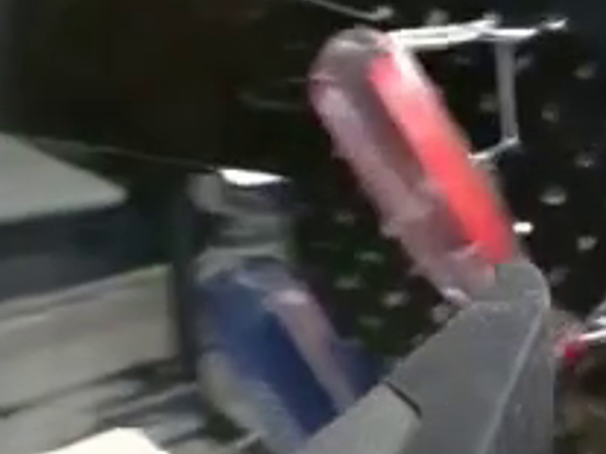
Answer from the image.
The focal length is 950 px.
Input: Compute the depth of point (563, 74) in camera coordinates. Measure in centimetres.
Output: 26.3 centimetres
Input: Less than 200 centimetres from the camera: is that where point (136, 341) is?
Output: Nope
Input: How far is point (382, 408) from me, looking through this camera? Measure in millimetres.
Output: 72 millimetres
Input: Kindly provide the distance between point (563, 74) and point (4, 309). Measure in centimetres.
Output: 349.3 centimetres
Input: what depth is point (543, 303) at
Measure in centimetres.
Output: 9.1 centimetres
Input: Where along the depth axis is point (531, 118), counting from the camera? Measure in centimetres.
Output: 27.7 centimetres
